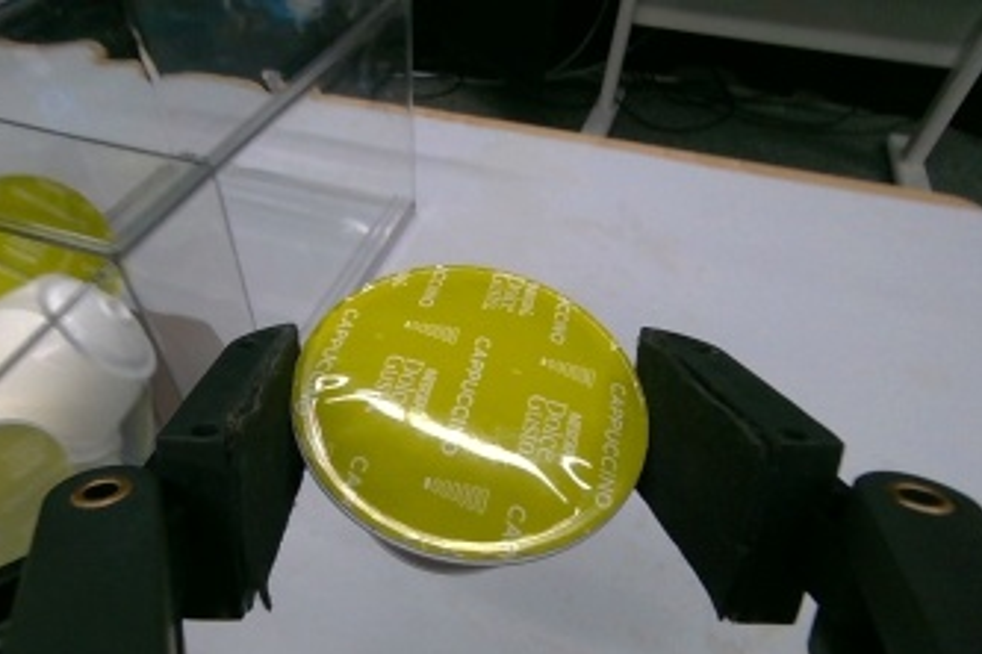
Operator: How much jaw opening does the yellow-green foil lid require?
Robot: Approximately 0.047 meters
